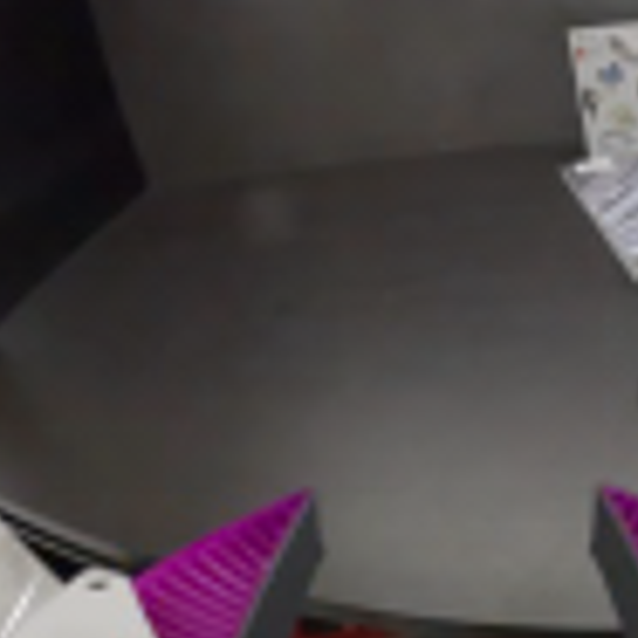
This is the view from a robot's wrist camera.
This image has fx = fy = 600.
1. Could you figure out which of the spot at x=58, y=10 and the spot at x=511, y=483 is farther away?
spot at x=58, y=10
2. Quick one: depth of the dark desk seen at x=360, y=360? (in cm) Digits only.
44.8
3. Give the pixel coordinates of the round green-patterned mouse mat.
Not in view
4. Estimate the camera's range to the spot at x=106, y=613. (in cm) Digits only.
9.7
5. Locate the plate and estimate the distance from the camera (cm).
Not in the image
